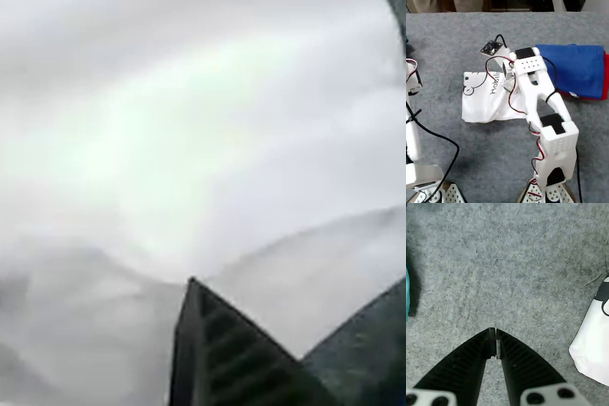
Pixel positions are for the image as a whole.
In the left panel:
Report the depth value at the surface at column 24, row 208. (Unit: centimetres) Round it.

13

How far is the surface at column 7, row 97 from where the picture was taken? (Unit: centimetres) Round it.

13

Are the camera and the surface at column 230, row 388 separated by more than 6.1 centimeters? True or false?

true

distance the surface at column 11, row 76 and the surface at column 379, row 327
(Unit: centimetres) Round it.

8

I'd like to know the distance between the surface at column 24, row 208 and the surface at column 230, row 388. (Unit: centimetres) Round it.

4

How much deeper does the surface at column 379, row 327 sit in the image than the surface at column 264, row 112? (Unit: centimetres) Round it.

5

